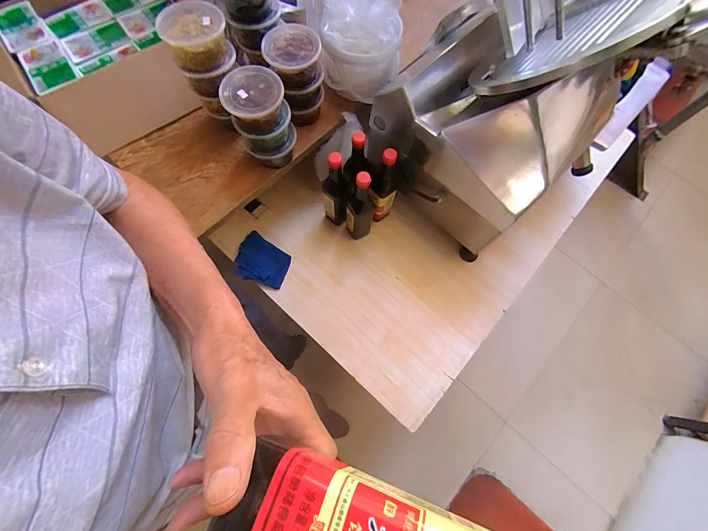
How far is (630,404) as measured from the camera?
1289 millimetres

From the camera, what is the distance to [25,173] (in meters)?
0.181

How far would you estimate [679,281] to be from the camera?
4.998 feet

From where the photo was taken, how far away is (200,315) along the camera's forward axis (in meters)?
0.231

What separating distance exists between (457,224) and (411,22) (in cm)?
63.5

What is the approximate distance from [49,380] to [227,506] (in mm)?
122

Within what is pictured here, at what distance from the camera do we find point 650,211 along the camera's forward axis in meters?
1.620

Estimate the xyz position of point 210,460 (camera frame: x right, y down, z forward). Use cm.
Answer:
(-6.9, 9.4, 14.6)

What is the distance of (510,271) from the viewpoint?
84.0 centimetres

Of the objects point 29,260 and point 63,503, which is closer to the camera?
point 63,503

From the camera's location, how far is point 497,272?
2.756 ft

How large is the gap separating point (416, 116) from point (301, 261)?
455 millimetres

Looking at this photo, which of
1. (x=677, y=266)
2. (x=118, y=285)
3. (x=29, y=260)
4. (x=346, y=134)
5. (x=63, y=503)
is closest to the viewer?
(x=63, y=503)

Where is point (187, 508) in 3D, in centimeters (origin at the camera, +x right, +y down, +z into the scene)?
(-10.0, 14.6, 18.3)

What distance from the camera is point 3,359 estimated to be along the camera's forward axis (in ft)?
0.494

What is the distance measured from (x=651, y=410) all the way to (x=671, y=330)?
18.08 inches

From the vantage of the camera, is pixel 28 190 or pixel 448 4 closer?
pixel 28 190

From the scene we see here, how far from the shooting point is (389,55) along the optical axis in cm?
67.5

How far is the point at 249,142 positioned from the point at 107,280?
56.2 cm

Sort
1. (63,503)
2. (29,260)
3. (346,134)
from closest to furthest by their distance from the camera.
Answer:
(63,503)
(29,260)
(346,134)

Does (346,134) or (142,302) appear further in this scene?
(346,134)

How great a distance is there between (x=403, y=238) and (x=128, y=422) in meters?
0.746

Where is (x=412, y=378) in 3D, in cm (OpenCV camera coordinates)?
(14.6, 27.9, 75.3)
